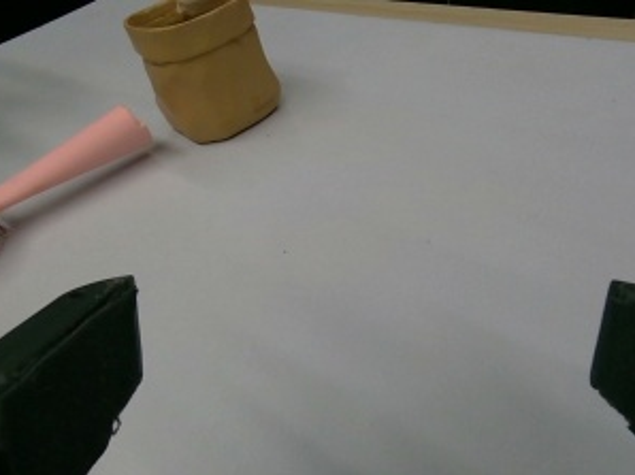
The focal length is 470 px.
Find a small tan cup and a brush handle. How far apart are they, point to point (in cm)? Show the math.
Small tan cup: pixel (214, 82), depth ~ 28.6 cm
Brush handle: pixel (114, 137), depth ~ 29.0 cm
Difference across the image ~ 7.2 cm
Depth difference = 29.0 - 28.6 = 0.4 cm
Distance = sqrt(difference across the image**2 + depth difference**2) = sqrt(7.2**2 + 0.4**2) = 7.2 cm
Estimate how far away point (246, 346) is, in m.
0.196
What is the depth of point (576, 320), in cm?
17.7
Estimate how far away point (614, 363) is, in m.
0.077
